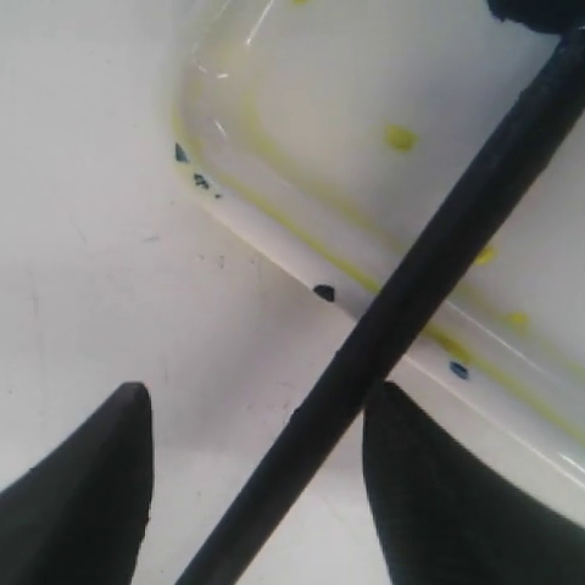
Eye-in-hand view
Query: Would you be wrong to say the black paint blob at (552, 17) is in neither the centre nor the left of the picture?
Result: no
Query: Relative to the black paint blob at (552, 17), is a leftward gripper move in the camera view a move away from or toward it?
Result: away from
